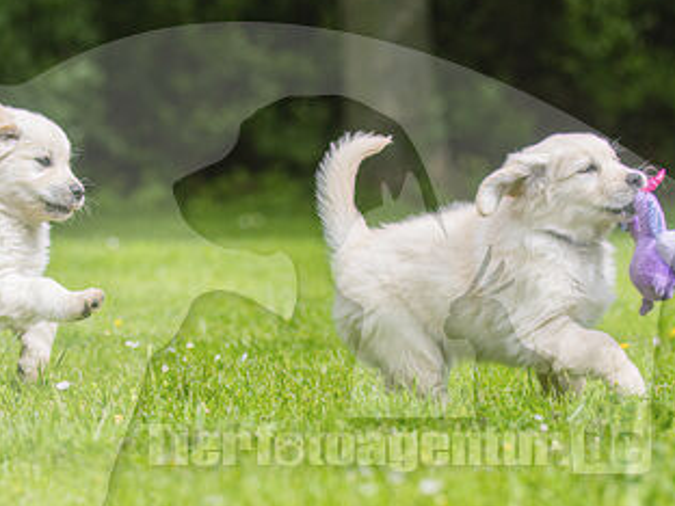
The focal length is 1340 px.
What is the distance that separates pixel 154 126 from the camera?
14.6 ft

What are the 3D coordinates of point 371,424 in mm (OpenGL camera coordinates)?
(105, -540, -4194)

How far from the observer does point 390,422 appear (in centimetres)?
425

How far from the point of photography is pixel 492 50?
1561 cm

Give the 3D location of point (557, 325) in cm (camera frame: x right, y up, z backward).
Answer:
(70, -23, -430)

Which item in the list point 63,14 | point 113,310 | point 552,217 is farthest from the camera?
point 63,14

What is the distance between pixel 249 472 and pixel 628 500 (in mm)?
1014

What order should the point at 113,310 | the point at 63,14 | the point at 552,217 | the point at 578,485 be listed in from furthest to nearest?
the point at 63,14, the point at 113,310, the point at 552,217, the point at 578,485

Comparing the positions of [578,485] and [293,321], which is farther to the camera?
[293,321]

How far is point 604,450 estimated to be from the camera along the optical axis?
3768 millimetres

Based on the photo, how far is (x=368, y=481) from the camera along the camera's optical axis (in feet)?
11.5

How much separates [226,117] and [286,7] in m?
11.3

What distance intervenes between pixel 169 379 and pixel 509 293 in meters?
1.41

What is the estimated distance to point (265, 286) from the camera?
654 centimetres

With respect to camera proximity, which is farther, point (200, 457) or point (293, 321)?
point (293, 321)

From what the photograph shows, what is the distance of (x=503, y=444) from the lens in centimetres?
385

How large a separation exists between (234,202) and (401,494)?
659cm

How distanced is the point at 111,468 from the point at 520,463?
1138 mm

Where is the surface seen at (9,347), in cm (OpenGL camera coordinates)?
(-116, -33, -469)

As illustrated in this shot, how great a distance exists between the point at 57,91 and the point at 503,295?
66.1 inches

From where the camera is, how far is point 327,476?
3544 mm

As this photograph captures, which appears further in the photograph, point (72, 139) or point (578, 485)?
point (72, 139)

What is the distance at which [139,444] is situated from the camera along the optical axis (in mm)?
4020
